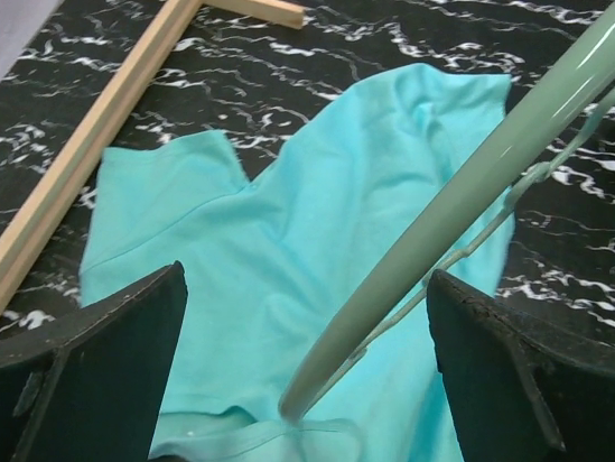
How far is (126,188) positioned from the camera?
1.401 ft

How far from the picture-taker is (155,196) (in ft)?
1.36

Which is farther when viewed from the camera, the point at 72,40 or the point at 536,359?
the point at 72,40

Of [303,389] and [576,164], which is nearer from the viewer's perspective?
[303,389]

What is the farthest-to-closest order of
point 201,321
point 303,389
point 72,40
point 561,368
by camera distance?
point 72,40, point 201,321, point 303,389, point 561,368

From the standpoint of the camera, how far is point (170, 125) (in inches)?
18.47

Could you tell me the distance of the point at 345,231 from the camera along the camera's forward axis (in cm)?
41.1

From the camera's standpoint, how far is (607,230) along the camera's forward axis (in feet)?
1.42

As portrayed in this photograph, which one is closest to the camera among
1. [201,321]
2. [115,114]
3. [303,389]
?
[303,389]

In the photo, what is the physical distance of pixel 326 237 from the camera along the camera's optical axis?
41.0cm

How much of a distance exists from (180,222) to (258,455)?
204 millimetres

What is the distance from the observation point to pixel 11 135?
0.46 meters

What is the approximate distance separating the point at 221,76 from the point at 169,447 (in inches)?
14.94

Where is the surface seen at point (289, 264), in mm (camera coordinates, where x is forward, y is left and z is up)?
(397, 16, -30)

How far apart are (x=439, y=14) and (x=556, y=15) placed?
157mm

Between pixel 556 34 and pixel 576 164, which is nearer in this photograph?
pixel 576 164

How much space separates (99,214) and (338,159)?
23.7 centimetres

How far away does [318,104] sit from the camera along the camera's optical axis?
48.8 centimetres

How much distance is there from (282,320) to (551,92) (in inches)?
11.99

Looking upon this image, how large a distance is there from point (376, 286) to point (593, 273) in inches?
15.17

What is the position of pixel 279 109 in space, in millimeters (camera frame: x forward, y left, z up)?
(483, 31, 134)

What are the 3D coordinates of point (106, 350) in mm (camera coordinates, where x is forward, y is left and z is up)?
(94, 43, -26)

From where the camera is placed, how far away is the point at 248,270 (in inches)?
15.52
